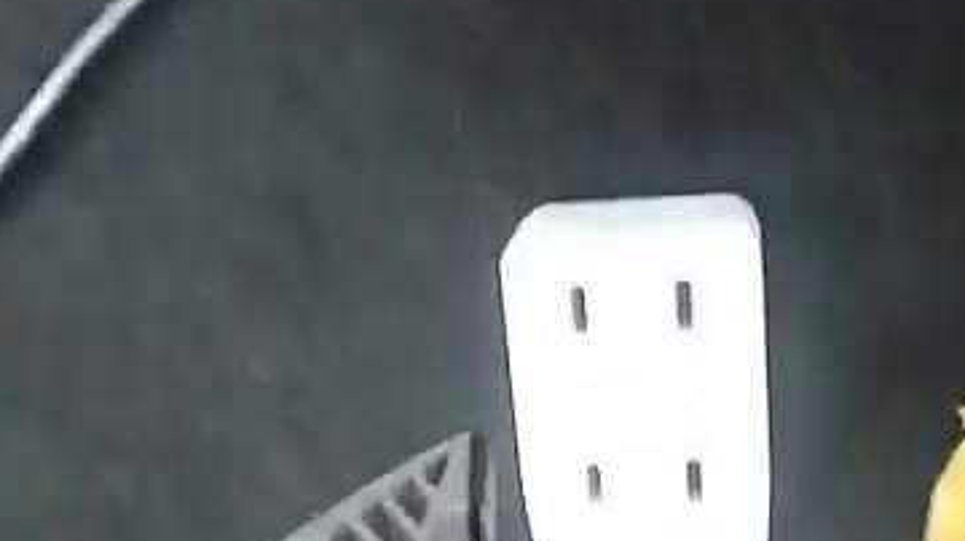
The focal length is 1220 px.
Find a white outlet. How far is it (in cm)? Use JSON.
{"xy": [631, 330], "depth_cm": 13.9}
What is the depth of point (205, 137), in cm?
16.8
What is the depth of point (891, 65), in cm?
15.4
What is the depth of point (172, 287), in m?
0.173
